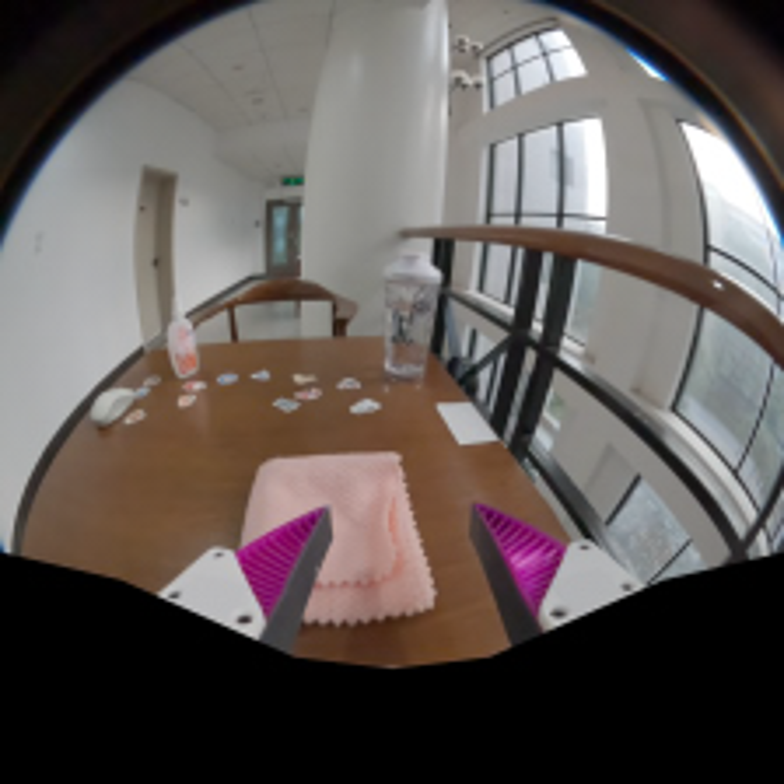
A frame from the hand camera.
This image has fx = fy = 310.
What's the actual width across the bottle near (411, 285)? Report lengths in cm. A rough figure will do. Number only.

7

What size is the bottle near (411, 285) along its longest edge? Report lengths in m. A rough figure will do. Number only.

0.20

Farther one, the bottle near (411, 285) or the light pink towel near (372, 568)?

bottle

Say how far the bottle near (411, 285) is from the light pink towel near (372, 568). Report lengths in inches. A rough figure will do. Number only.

15

